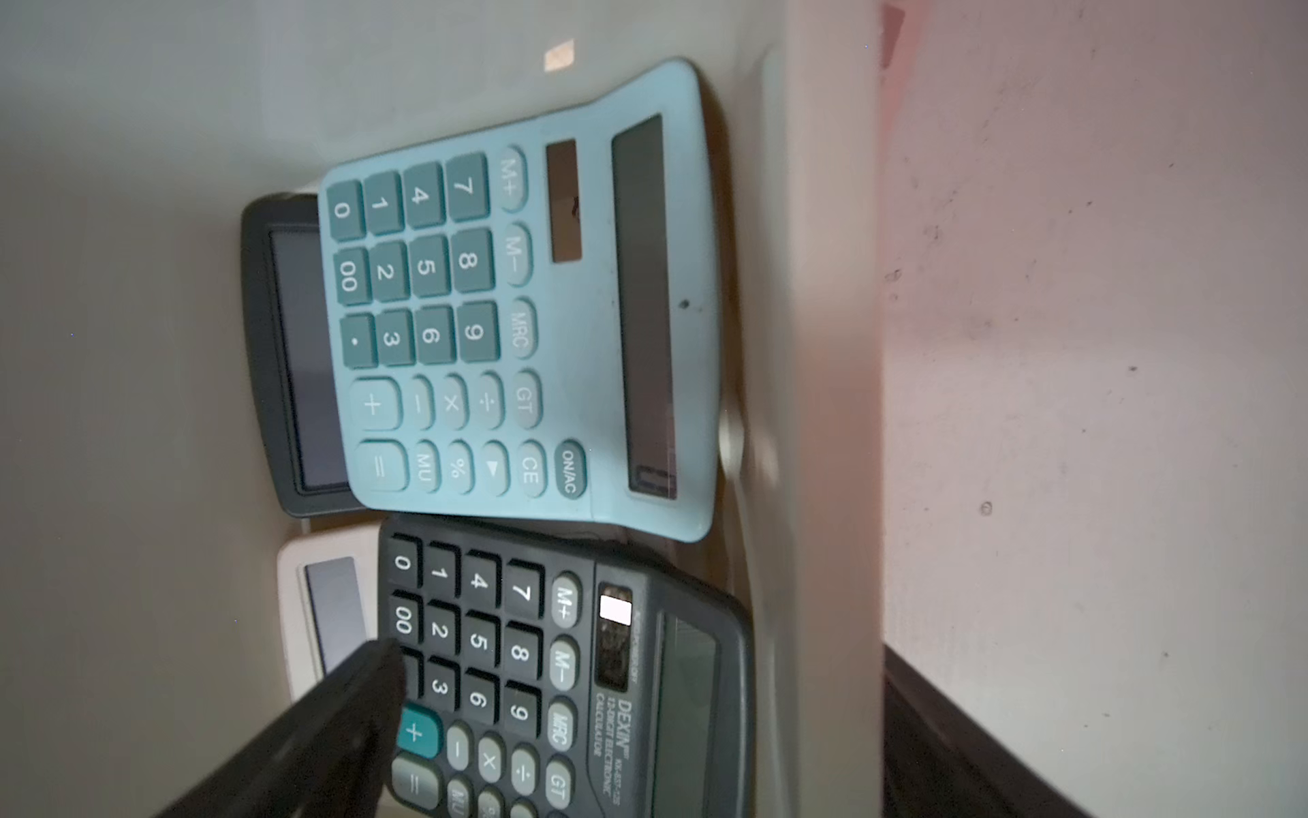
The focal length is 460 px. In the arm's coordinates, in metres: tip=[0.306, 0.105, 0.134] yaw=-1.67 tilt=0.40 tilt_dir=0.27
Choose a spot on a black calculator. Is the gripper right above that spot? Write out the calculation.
Black calculator: at (579, 660)
Spot straight below the gripper: (658, 567)
Gap right in the image ≈ -0.027 m
Gap up in the image ≈ -0.034 m
Image right, in the arm's axes = (cos(yaw), sin(yaw)) = (cos(-1.67), sin(-1.67)) = (-0.099, -0.995)
Image up, in the arm's axes = (-sin(yaw), cos(yaw)) = (0.995, -0.099)
Move = gap right × image right + gap up × image up = -0.027 × (-0.099, -0.995) + (-0.034) × (0.995, -0.099) = (-0.031, 0.030) m
Goal = tip + move = (0.306, 0.105) + (-0.031, 0.030) = (0.275, 0.135) m
Distance to move = √((-0.031)² + 0.030²) = 0.043 m
Lined up (within 0.02 m)? 0.043 ≥ 0.02, so no
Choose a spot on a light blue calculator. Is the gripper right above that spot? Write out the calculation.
Light blue calculator: at (520, 248)
Spot straight below the gripper: (658, 567)
Gap right in the image ≈ -0.045 m
Gap up in the image ≈ 0.092 m
Image right, in the arm's axes = (cos(yaw), sin(yaw)) = (cos(-1.67), sin(-1.67)) = (-0.099, -0.995)
Image up, in the arm's axes = (-sin(yaw), cos(yaw)) = (0.995, -0.099)
Move = gap right × image right + gap up × image up = -0.045 × (-0.099, -0.995) + 0.092 × (0.995, -0.099) = (0.096, 0.036) m
Goal = tip + move = (0.306, 0.105) + (0.096, 0.036) = (0.402, 0.141) m
Distance to move = √(0.096² + 0.036²) = 0.103 m
Lined up (within 0.02 m)? 0.103 ≥ 0.02, so no
